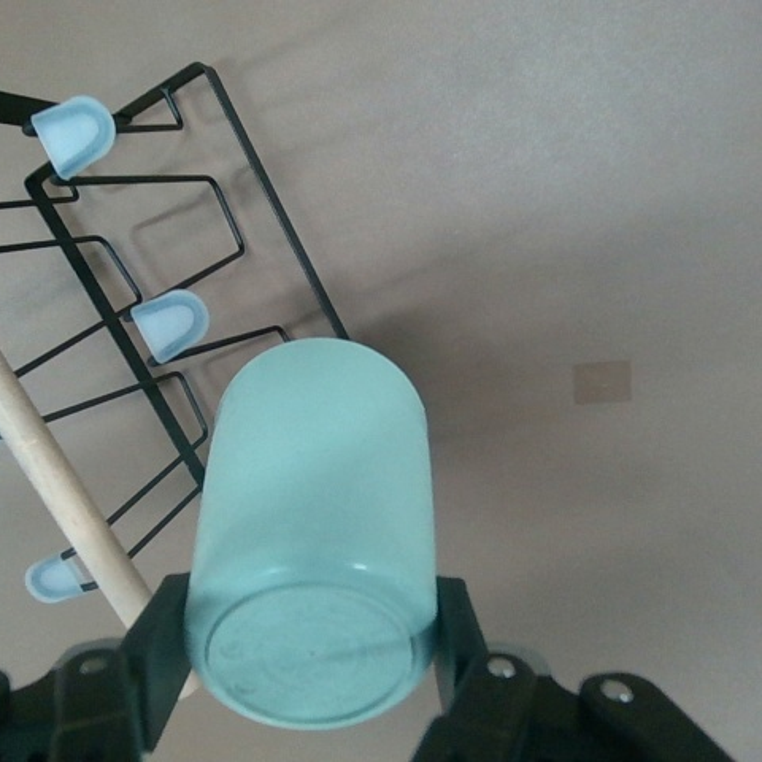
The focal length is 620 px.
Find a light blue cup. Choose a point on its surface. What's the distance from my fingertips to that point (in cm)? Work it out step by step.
Where the fingertips would meet: at (319, 607), depth: about 16.4 cm
Light blue cup: at (311, 604), depth: about 12.7 cm
Forward = object depth - fingertip depth = 12.7 - 16.4 = -3.7 cm
Right of the fingertips: about 0.1 cm
Down from the fingertips: about -1.4 cm
Straight-line distance = sqrt(forward^2 + right^2 + down^2) = sqrt((-3.7)^2 + 0.1^2 + (-1.4)^2) = 4.0 cm
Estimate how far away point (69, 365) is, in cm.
40.0
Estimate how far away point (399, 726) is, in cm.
43.6
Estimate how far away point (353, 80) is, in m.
0.313
